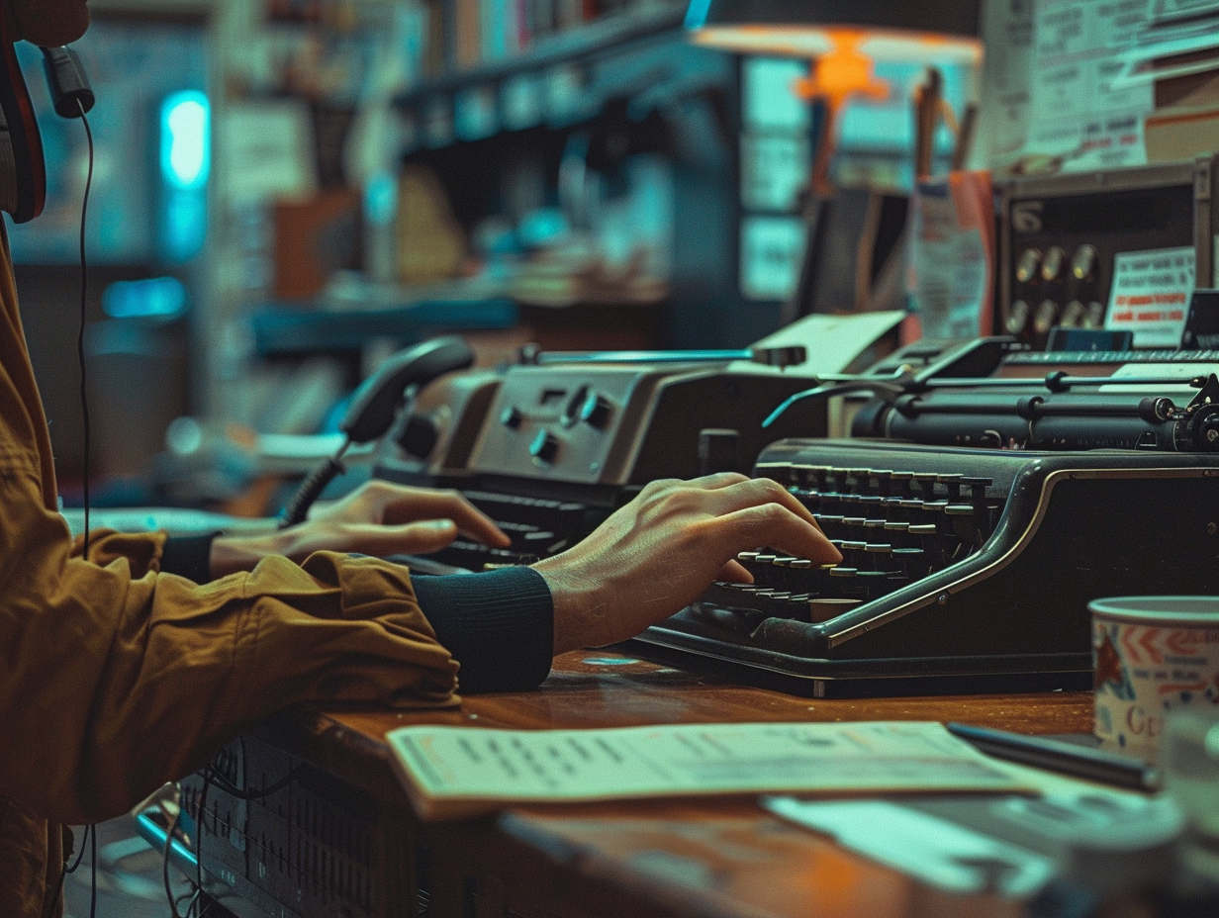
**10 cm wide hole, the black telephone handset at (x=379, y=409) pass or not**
Yes

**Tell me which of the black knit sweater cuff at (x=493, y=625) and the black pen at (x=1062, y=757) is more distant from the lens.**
The black knit sweater cuff

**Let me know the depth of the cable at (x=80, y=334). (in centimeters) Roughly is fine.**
~144 cm

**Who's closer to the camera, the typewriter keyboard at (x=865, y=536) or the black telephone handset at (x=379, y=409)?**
The typewriter keyboard

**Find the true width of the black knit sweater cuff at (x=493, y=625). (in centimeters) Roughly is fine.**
~7 cm

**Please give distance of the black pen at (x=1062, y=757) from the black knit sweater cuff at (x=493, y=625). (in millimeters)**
~357 mm

